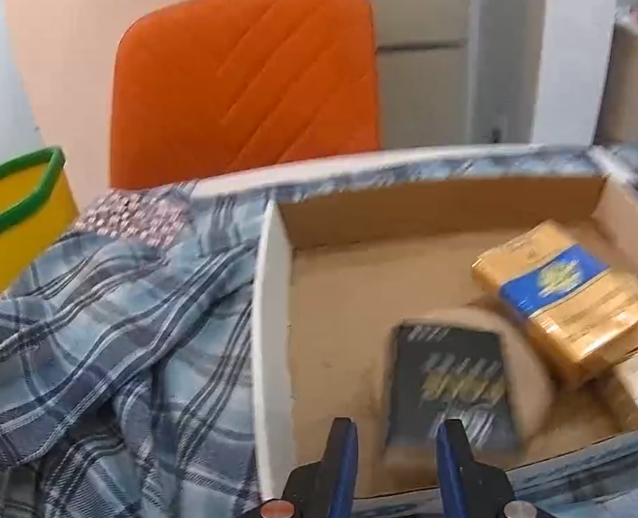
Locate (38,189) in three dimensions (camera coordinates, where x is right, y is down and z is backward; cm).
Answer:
(-21.3, -6.0, -26.6)

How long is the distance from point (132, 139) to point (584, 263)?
524 mm

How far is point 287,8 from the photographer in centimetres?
39.3

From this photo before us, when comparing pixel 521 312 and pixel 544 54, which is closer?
pixel 521 312

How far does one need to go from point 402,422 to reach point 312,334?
98mm

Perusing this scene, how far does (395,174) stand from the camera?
14.15 inches

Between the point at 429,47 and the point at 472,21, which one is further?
the point at 472,21

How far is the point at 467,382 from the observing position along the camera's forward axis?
14.5 centimetres

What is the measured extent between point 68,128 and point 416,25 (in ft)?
4.305

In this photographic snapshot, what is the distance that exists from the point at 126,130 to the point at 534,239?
0.503 metres

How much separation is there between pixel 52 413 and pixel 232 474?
0.093 m

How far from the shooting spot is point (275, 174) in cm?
39.2

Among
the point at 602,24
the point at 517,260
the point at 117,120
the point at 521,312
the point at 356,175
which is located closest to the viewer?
the point at 521,312

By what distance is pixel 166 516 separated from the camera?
0.140 meters

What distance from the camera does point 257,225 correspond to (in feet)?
1.036

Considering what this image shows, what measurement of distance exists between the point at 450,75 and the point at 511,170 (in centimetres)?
71.2

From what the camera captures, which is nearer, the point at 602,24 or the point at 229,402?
the point at 229,402

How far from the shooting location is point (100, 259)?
0.893 ft

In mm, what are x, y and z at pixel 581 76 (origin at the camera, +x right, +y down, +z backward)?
(735, -575, -995)

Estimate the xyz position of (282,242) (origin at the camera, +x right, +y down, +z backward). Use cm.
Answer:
(-2.2, -1.0, -26.0)

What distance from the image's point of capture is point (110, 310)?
227 millimetres

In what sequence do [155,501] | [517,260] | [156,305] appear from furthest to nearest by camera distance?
[156,305] → [517,260] → [155,501]

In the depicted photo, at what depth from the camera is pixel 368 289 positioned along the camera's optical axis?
248mm
